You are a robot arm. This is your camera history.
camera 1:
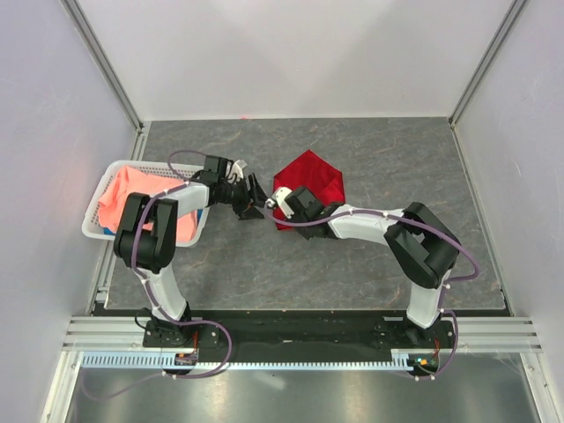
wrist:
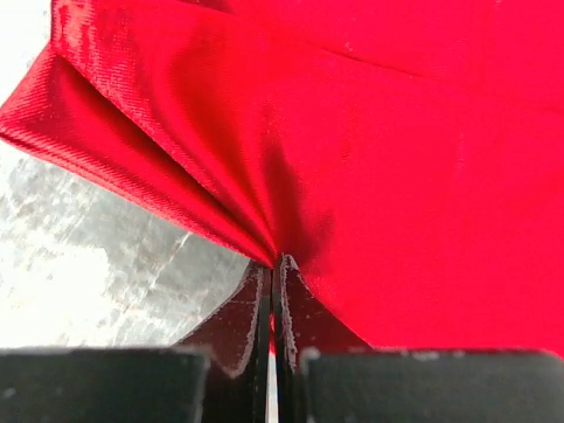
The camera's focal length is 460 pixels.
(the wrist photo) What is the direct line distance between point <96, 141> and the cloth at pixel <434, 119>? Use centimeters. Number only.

10.2

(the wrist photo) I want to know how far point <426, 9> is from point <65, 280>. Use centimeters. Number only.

13.9

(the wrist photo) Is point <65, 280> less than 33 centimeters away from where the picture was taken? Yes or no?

yes

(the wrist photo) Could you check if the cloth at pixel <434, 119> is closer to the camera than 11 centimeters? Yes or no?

no

